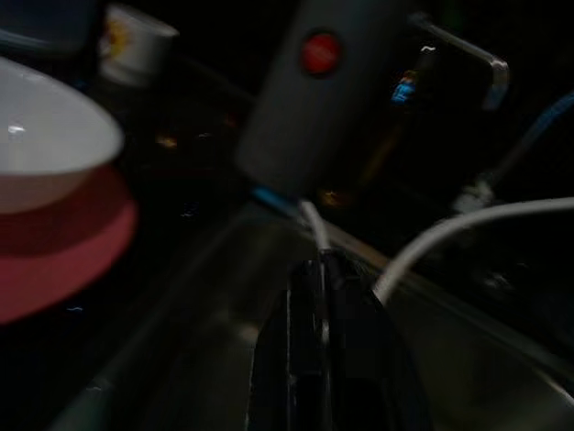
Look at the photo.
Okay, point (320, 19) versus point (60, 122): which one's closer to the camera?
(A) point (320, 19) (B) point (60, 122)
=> (B)
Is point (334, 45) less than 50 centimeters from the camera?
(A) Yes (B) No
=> (A)
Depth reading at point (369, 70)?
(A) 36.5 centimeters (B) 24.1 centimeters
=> (A)
